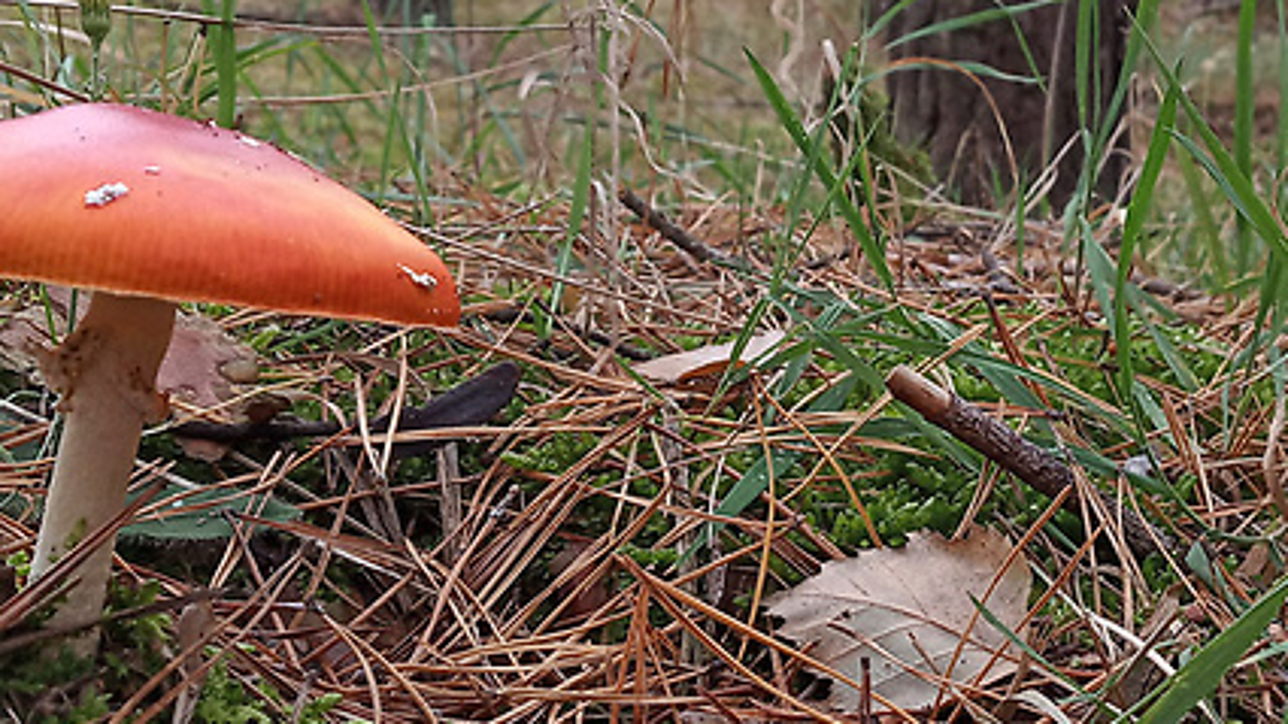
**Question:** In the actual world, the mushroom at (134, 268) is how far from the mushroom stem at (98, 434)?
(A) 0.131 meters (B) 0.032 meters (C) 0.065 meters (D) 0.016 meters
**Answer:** (C) 0.065 meters

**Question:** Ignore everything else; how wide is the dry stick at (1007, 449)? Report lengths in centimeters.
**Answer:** 0.8 centimeters.

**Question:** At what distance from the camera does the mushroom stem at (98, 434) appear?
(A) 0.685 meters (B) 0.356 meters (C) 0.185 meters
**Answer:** (B) 0.356 meters

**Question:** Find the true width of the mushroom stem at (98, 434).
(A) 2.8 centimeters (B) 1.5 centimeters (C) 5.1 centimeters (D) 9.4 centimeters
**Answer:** (B) 1.5 centimeters

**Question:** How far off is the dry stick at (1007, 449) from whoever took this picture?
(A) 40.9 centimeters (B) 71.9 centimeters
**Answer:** (A) 40.9 centimeters

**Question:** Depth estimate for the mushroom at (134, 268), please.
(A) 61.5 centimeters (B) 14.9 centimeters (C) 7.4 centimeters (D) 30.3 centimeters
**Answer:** (D) 30.3 centimeters

